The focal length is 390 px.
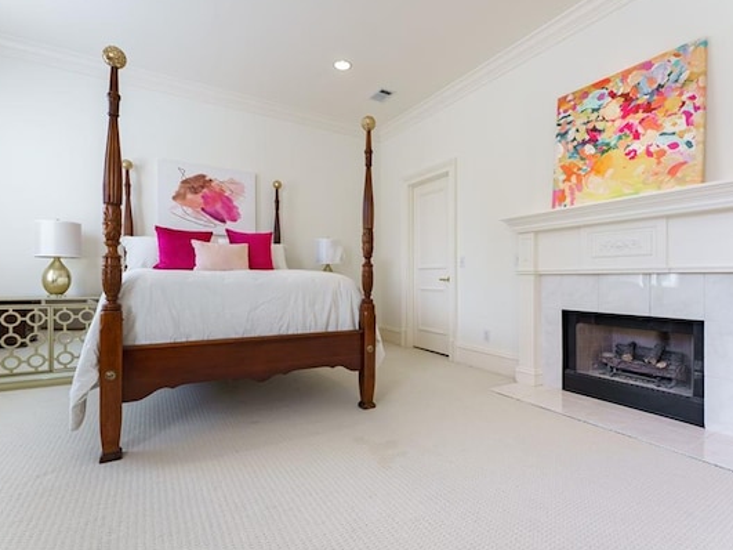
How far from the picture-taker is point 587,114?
2672 mm

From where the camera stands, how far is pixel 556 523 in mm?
1297

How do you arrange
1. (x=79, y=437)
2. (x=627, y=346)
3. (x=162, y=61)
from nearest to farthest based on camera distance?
1. (x=79, y=437)
2. (x=627, y=346)
3. (x=162, y=61)

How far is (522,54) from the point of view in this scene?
3164mm

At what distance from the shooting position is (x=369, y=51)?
331 cm

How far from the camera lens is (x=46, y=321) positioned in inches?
121

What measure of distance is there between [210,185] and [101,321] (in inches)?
105

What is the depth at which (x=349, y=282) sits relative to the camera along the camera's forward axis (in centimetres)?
253

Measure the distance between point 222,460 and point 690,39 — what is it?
339 centimetres

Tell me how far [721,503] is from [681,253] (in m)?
1.35

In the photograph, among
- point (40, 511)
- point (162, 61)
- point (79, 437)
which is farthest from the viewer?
point (162, 61)

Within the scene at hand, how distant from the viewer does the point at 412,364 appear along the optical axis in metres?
3.75

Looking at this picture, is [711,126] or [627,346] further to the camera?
[627,346]

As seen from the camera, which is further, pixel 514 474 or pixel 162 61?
pixel 162 61

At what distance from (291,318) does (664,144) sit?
2.42 m

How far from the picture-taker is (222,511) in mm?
1394

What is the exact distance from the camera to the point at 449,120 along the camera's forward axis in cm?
401

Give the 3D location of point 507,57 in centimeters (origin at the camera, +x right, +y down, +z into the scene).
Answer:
(120, -185, 326)

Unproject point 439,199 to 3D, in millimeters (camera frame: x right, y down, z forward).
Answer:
(829, -846, 4334)

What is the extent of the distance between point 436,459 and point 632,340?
1.76m

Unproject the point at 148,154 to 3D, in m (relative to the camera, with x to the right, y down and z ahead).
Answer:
(-2.14, -1.19, 3.88)

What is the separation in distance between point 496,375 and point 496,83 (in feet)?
8.47

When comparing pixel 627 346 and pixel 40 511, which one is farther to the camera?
pixel 627 346
